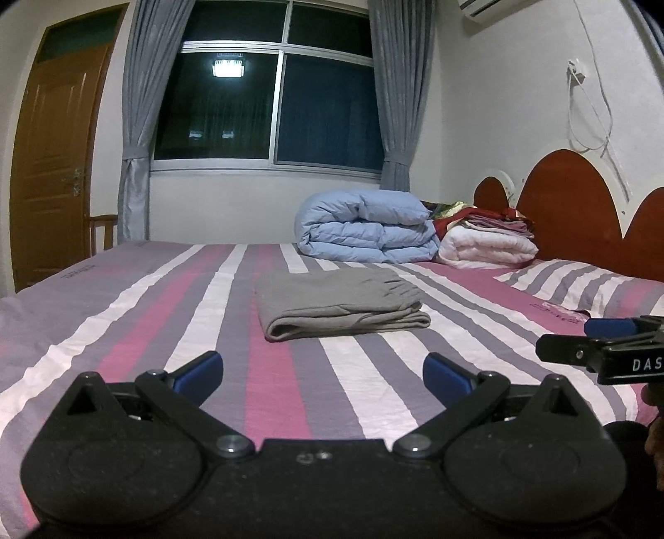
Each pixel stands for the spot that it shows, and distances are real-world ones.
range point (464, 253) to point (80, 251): 2.24 metres.
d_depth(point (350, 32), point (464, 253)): 0.64 metres.
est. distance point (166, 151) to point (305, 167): 0.95 metres.
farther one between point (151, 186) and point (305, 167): Point (305, 167).
